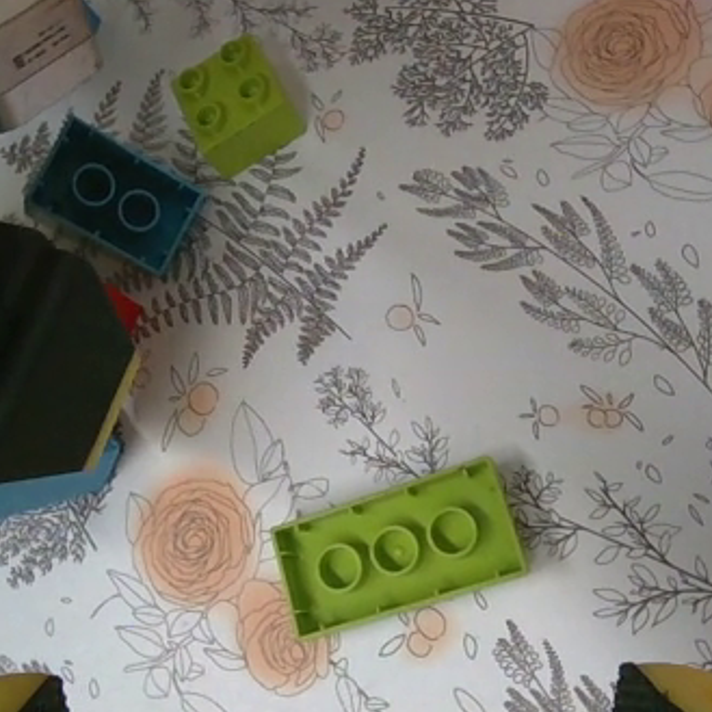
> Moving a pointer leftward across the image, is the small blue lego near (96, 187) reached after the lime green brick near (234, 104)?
yes
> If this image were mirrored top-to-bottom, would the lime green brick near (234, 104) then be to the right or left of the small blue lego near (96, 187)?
right
